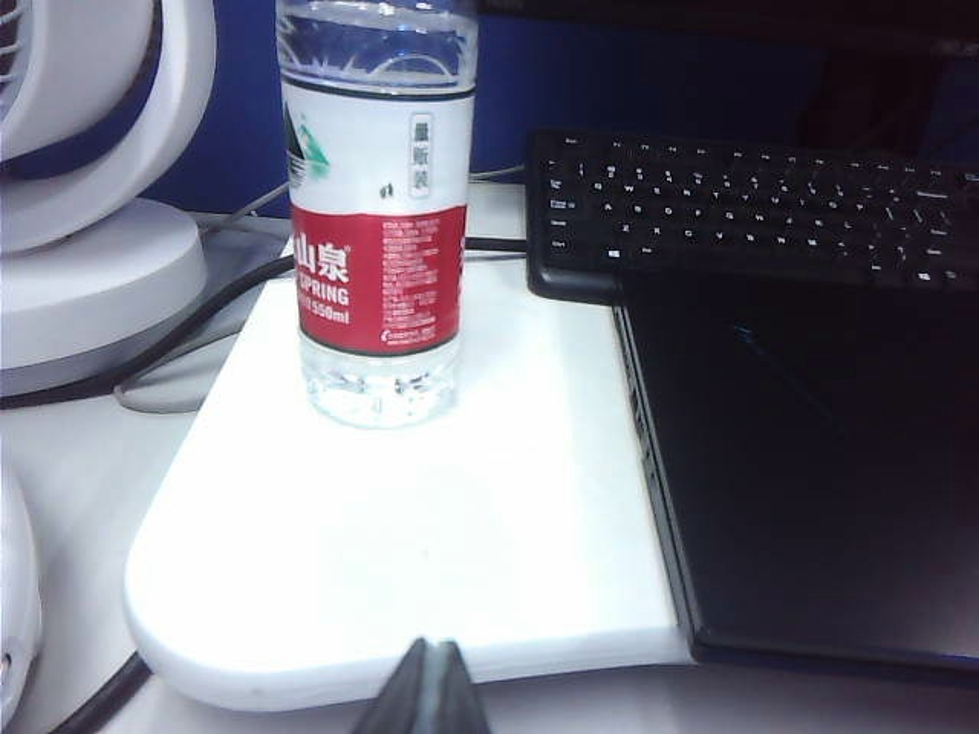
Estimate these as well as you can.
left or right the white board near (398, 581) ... left
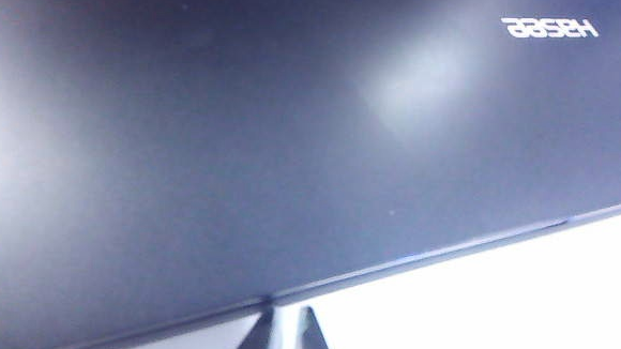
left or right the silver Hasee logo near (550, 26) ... right
